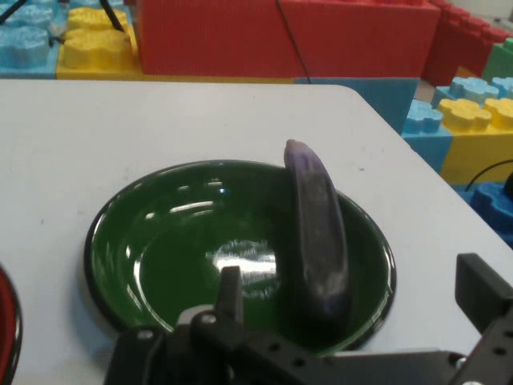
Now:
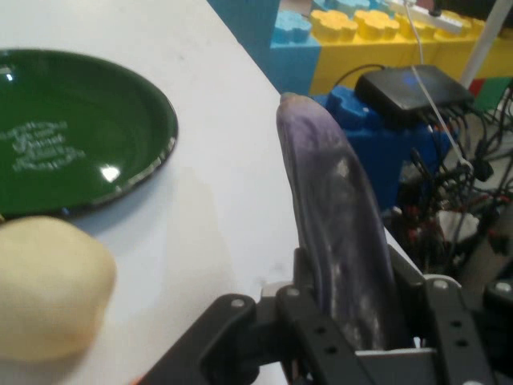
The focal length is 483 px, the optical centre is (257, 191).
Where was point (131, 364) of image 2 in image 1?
out of view
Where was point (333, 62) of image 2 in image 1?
[465, 152]
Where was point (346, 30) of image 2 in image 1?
[480, 120]
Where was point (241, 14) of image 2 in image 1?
[375, 106]
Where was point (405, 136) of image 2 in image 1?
out of view
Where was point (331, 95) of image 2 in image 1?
[477, 191]
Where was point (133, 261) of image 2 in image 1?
out of view
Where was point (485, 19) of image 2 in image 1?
out of view
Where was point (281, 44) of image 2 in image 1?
[412, 134]
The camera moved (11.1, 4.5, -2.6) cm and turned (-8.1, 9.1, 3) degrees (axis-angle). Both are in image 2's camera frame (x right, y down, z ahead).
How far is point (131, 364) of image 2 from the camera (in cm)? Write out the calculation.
Same point in image 1: out of view, so can't triangulate
Depth by eye ≈ 27.4 cm
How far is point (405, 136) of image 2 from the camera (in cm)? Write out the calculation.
Same point in image 1: out of view, so can't triangulate
Depth by eye ≈ 100.3 cm
